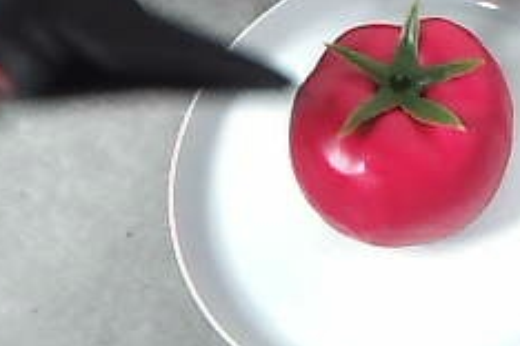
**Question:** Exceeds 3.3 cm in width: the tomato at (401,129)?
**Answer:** Yes

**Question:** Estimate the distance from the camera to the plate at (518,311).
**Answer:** 34.9 cm

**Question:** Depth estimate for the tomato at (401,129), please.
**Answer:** 32.6 cm

